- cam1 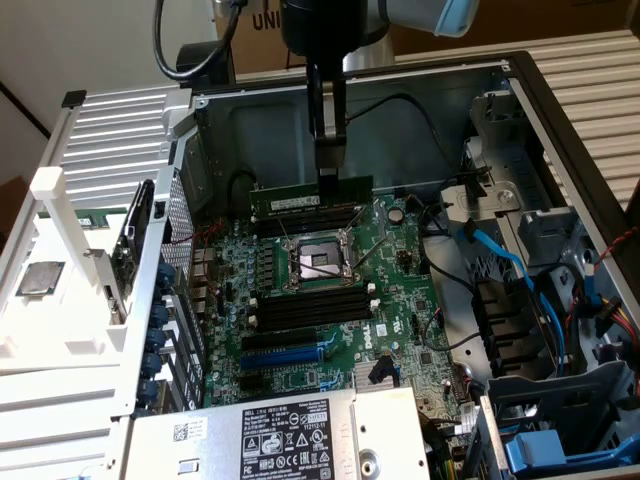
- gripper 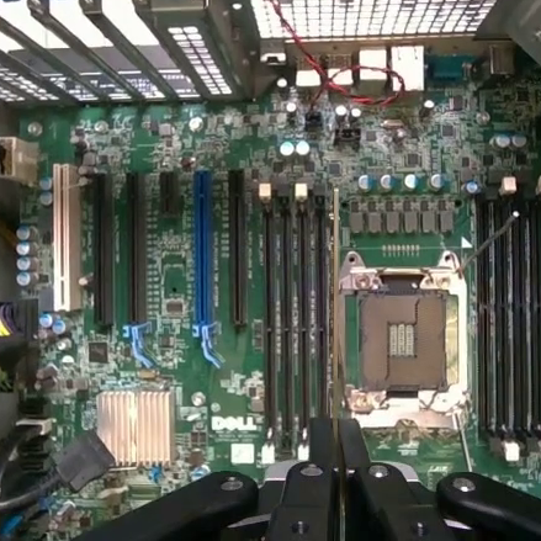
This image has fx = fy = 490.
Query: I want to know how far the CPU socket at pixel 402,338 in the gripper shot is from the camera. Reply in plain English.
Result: The CPU socket at pixel 402,338 in the gripper shot lies at roughly 28.7 cm from the camera.
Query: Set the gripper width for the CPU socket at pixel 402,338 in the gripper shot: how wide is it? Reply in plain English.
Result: The CPU socket at pixel 402,338 in the gripper shot measures 7.6 cm across.
